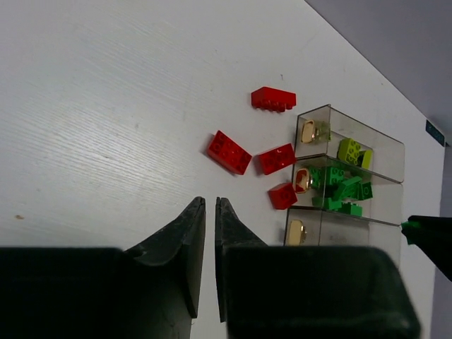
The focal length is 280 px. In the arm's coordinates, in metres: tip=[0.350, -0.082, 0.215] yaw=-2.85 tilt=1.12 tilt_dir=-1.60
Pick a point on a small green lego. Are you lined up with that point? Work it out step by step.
Small green lego: at (349, 147)
Going straight down, the gripper lands at: (122, 207)
Error right in the picture: about 0.385 m
Error up in the picture: about 0.111 m
Picture right, in the arm's axes = (cos(yaw), sin(yaw)) = (cos(-2.85), sin(-2.85)) = (-0.958, -0.287)
Picture up, in the arm's axes = (-sin(yaw), cos(yaw)) = (0.287, -0.958)
Move = error right * picture right + error up * picture up = 0.385 * (-0.958, -0.287) + 0.111 * (0.287, -0.958) = (-0.337, -0.217) m
Goal = tip + move = (0.350, -0.082) + (-0.337, -0.217) = (0.013, -0.299) m
Distance to move = sqrt((-0.337)^2 + (-0.217)^2) = 0.401 m
Lined up (within 0.02 m)? 0.401 >= 0.02, so no
